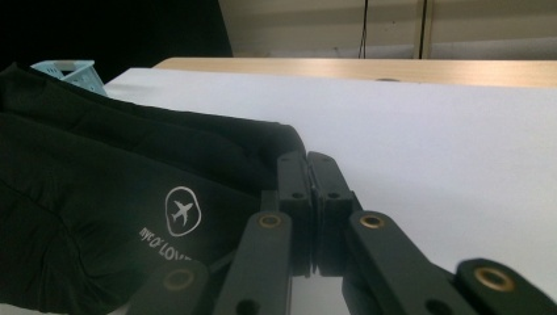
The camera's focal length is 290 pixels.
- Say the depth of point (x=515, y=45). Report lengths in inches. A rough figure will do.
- Somewhere near 47 in.
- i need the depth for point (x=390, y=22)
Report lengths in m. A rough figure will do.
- About 1.30 m.
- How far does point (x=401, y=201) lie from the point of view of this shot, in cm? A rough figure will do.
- Depth: 22 cm.
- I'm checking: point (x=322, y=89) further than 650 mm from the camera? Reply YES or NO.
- NO
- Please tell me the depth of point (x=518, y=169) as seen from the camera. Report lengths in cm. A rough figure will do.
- About 22 cm from the camera.
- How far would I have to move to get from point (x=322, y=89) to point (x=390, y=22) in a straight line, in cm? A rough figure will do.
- They're about 116 cm apart.
